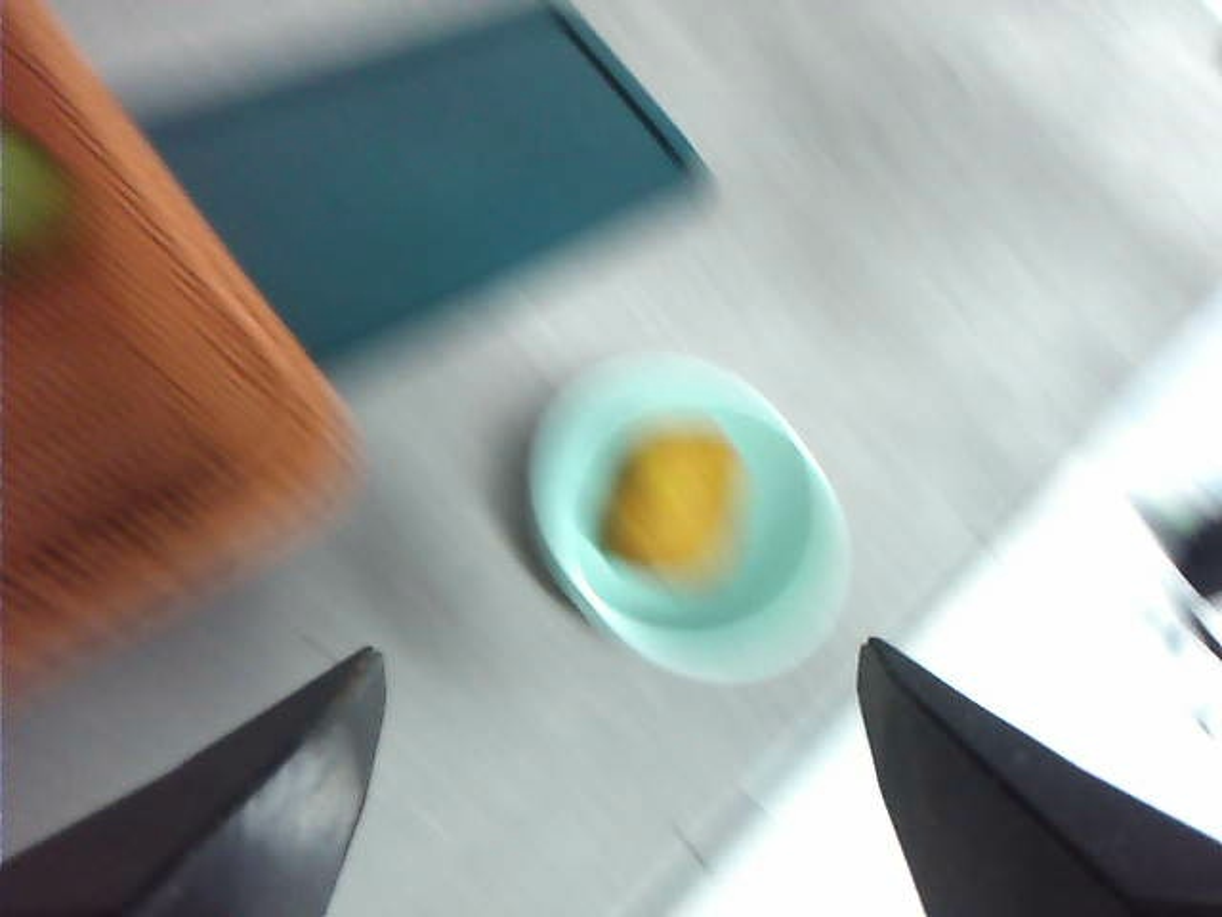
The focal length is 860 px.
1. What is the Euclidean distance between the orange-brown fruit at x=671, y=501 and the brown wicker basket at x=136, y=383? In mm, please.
Roughly 204 millimetres
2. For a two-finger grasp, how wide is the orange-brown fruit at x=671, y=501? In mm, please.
Roughly 53 millimetres
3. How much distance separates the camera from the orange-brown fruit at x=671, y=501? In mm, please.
Roughly 335 millimetres
